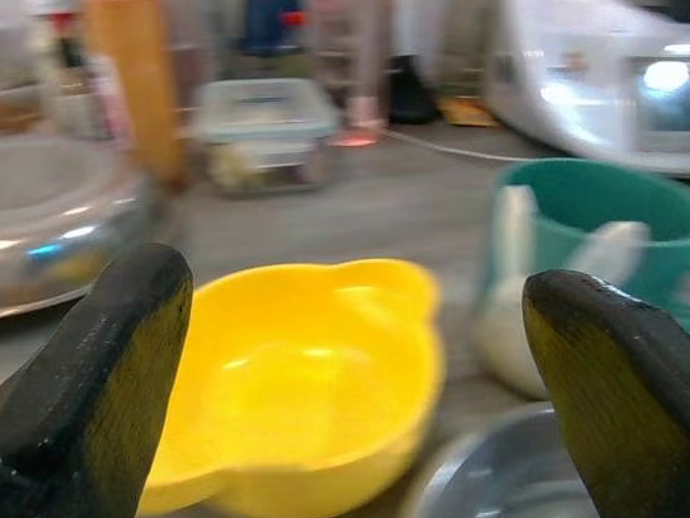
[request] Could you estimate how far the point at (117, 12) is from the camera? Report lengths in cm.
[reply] 33.3 centimeters
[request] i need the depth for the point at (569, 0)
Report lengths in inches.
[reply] 17.9 inches
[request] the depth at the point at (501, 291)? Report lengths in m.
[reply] 0.216 meters
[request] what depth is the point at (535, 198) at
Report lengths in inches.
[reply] 9.6 inches
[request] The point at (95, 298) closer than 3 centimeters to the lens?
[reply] nope
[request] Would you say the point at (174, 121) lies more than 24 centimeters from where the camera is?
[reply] yep
